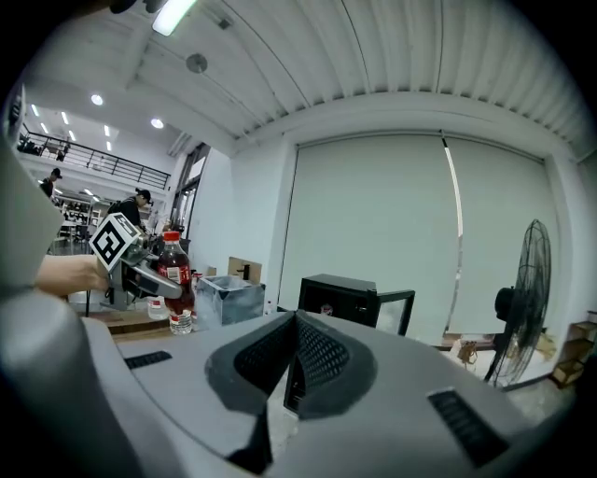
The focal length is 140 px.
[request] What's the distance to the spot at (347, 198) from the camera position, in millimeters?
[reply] Maybe 1255 millimeters.
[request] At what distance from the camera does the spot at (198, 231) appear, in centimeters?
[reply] The depth is 217.3 centimeters.
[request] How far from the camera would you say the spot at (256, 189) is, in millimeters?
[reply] Around 1564 millimeters.
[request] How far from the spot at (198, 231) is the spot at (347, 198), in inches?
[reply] Estimated: 95.6 inches.
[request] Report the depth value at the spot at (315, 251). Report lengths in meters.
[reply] Close to 1.359 meters.
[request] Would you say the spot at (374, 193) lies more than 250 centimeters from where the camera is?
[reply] No
